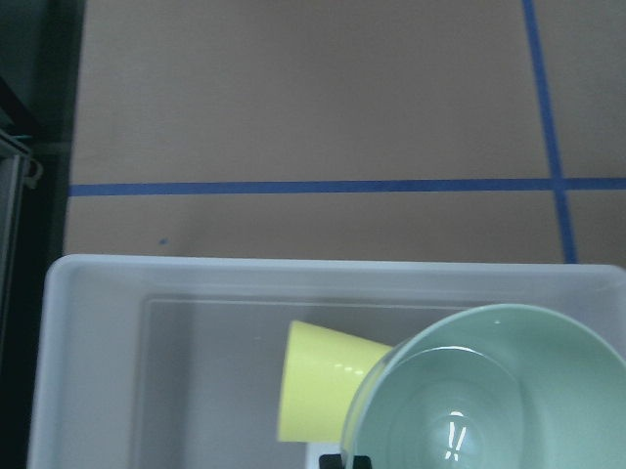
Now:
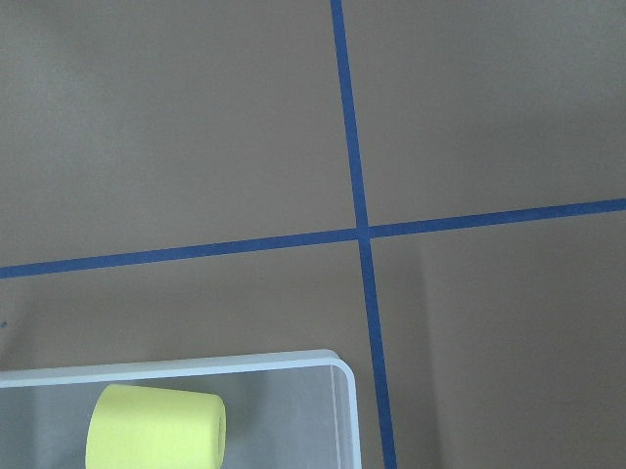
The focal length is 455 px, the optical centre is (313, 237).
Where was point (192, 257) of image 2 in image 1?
[372, 191]
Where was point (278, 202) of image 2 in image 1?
[467, 145]
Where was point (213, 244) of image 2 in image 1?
[396, 180]
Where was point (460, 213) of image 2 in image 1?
out of view
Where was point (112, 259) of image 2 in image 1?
[286, 185]
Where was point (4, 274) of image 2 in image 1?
[167, 189]
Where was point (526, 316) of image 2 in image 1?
out of view
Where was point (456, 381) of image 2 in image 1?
out of view
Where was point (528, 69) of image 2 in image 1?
out of view
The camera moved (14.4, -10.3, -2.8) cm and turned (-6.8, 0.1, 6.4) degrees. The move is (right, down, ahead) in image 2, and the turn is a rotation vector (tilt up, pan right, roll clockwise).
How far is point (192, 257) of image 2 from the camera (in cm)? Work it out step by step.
Match in image 1: (372, 191)
Lens distortion: small
Corrected for the turn = (372, 191) rotated by (6.8, -0.1, -6.4) degrees = (364, 129)
Disparity in x = 364 - 192 = 172 px
Pixels from centre = 364 - 313 = 51 px
Depth = (focal length * move right - pixels from centre * move ahead) / disparity = (455 * 14.4 - 51 * (-2.8)) / 172 = (6552 - (-142.8)) / 172 = 6694.8 / 172 = 38.9 cm
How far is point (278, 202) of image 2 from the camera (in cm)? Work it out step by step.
Match in image 1: (467, 145)
Lens distortion: small
Corrected for the turn = (467, 145) rotated by (6.8, -0.1, -6.4) degrees = (457, 70)
Disparity in x = 457 - 278 = 179 px
Pixels from centre = 457 - 313 = 144 px
Depth = (focal length * move right - pixels from centre * move ahead) / disparity = (455 * 14.4 - 144 * (-2.8)) / 179 = (6552 - (-403.2)) / 179 = 6955.2 / 179 = 38.9 cm
